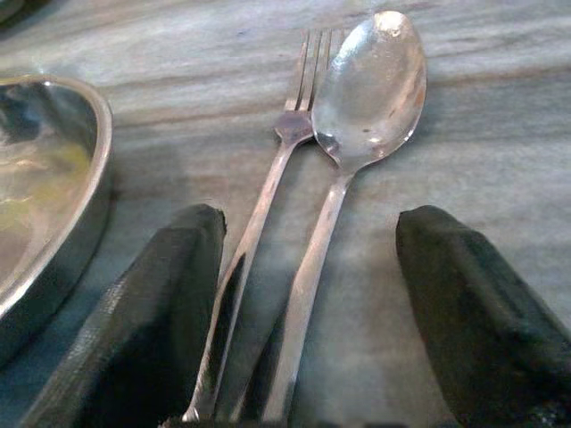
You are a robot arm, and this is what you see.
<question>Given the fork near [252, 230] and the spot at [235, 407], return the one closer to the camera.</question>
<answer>the spot at [235, 407]</answer>
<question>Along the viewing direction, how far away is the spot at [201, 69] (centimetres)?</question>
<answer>approx. 17.3 cm</answer>
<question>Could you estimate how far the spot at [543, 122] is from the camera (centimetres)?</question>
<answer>approx. 11.3 cm</answer>
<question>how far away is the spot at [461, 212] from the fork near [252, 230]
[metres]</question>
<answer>approx. 0.060 m</answer>
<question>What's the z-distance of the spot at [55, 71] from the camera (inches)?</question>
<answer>approx. 8.0 in</answer>
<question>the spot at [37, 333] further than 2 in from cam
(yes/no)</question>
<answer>yes</answer>
